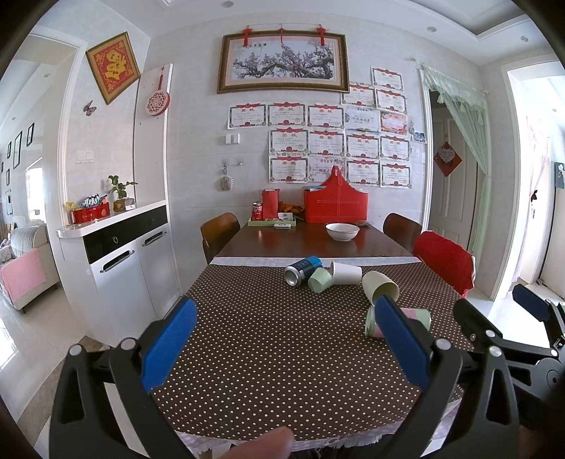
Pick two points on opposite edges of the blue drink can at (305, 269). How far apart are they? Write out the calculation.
Actual size: about 12.6 cm
Opposite edges: (285, 280), (321, 262)
Apparent size = sqrt((321 - 285)^2 + (280 - 262)^2) = 40 px
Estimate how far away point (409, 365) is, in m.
0.068
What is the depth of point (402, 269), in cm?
71.7
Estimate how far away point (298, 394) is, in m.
0.284
